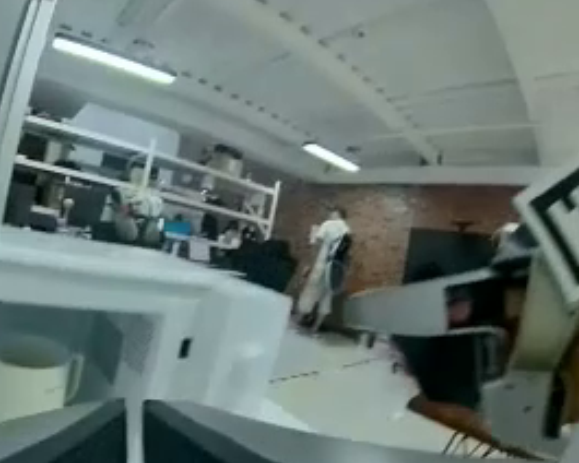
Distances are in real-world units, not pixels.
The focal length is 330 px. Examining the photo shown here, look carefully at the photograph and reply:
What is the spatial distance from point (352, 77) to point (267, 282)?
2211 millimetres

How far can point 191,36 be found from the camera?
9.462ft

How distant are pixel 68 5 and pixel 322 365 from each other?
4.492 m

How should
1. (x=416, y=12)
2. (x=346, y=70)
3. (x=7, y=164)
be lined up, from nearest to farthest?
(x=7, y=164) → (x=416, y=12) → (x=346, y=70)

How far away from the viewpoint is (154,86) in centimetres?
372.2

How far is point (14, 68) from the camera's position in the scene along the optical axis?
0.426 meters

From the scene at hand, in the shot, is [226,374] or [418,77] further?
[418,77]

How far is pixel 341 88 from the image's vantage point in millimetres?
3342

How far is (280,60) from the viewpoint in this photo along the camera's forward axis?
3269mm

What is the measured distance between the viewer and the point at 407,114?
4133mm

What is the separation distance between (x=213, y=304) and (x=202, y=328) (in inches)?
1.03

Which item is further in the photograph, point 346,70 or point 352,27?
point 346,70

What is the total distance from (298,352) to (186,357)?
383.9 centimetres

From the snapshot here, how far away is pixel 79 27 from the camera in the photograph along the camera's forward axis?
8.480 feet

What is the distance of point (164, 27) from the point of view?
271.9 centimetres

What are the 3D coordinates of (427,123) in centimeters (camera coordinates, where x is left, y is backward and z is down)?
(-176.1, -427.7, -129.7)

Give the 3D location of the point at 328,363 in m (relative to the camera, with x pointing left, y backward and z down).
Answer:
(-0.503, -3.824, 1.474)
